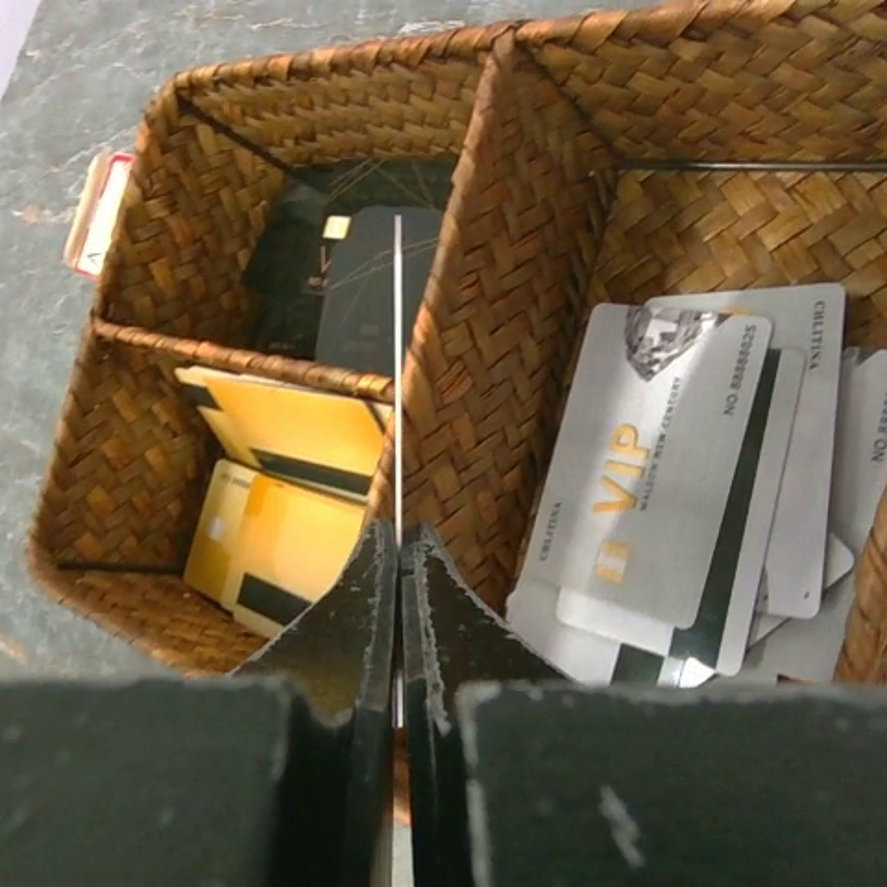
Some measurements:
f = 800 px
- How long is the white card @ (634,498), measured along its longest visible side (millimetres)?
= 85
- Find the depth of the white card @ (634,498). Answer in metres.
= 0.224
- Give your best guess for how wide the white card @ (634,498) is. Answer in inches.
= 2.0
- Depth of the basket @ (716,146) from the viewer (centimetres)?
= 23.0
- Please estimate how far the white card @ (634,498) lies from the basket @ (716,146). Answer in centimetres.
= 10.4
